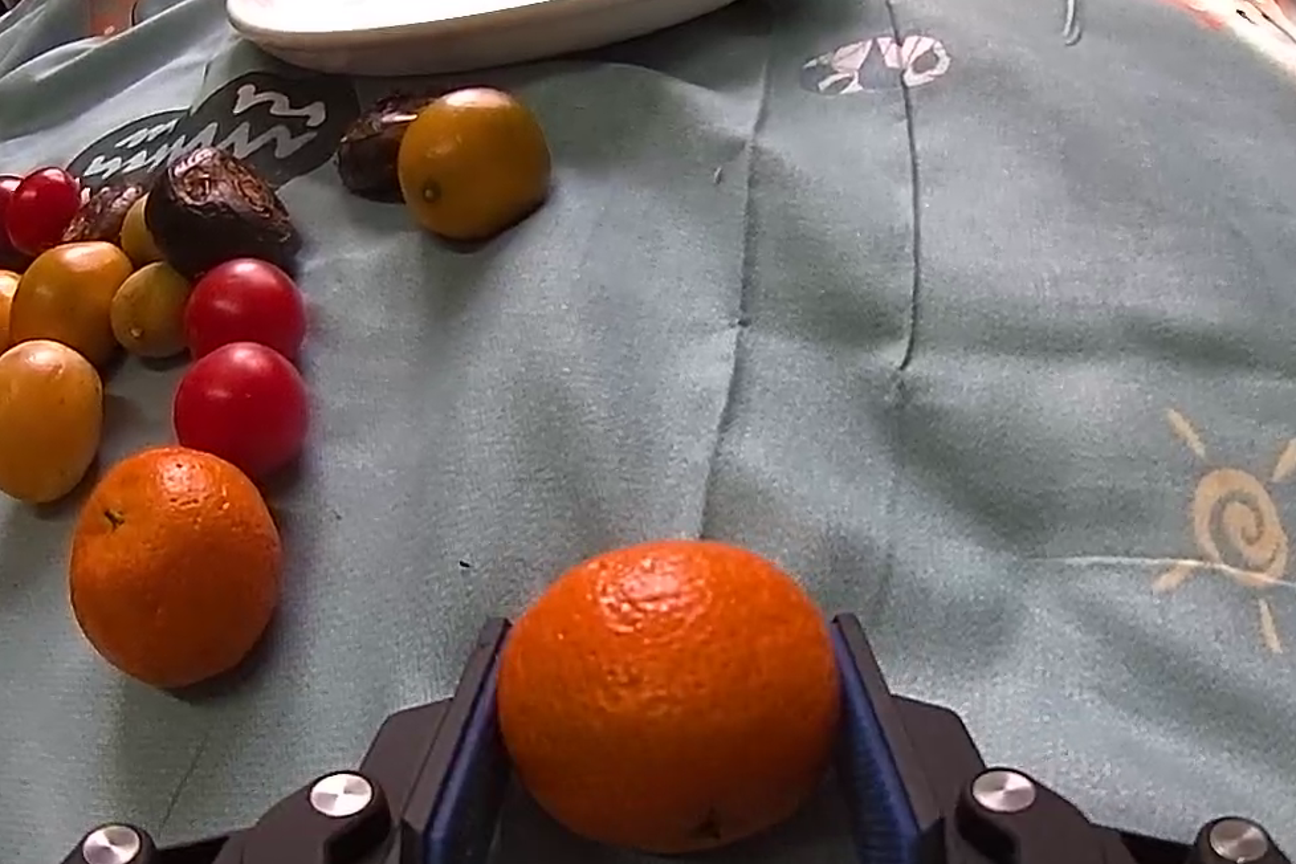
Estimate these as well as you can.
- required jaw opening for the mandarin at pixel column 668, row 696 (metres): 0.042
